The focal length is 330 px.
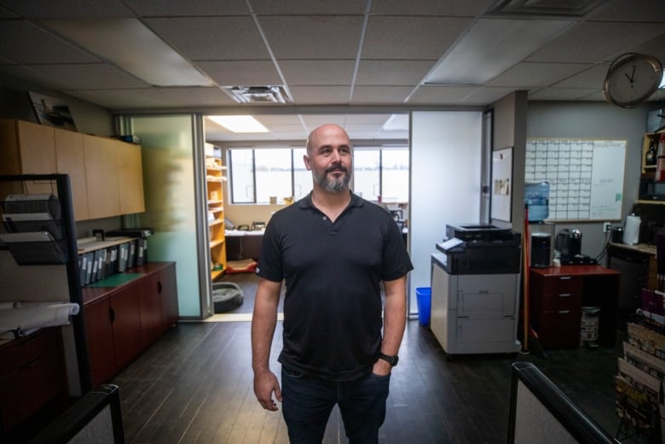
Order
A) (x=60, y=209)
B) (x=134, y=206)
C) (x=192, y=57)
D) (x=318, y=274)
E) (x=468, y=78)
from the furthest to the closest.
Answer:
(x=134, y=206), (x=468, y=78), (x=192, y=57), (x=60, y=209), (x=318, y=274)

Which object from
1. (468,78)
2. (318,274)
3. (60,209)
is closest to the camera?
(318,274)

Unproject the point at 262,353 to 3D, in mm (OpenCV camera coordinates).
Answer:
(-289, 541, 1375)

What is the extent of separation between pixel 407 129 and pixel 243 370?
4.40 m

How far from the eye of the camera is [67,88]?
9.28ft

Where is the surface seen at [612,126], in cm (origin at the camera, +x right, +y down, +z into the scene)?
(303, -103, 362)

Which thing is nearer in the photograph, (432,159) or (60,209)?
(60,209)

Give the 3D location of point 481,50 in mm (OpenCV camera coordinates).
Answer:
(987, -1134, 2219)

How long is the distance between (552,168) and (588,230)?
32.7 inches

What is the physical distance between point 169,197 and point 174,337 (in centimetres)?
149

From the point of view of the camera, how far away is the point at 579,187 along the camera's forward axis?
3641 mm

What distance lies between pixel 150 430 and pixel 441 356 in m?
2.28

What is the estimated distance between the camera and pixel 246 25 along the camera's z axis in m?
1.82

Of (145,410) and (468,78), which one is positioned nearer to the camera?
(145,410)

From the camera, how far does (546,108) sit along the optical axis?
354 centimetres

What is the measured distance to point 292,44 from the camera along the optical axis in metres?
2.07

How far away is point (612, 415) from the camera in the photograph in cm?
218

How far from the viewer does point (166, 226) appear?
3.73 meters

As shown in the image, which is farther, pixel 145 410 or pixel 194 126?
pixel 194 126

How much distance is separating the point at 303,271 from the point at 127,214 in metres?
3.15

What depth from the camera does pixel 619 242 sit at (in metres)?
3.62

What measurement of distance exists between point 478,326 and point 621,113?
2.89m

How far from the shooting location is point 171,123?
3.64 m
